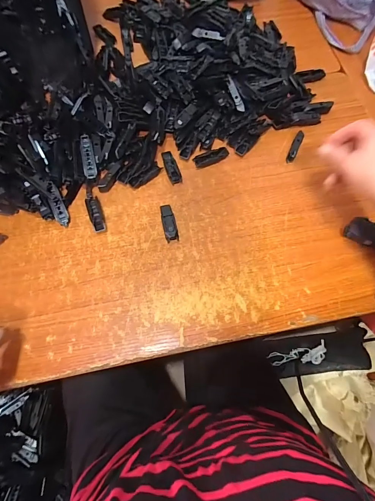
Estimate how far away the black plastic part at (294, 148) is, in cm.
51.5
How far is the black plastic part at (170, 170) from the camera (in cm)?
50.1
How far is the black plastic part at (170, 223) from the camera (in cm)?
46.1
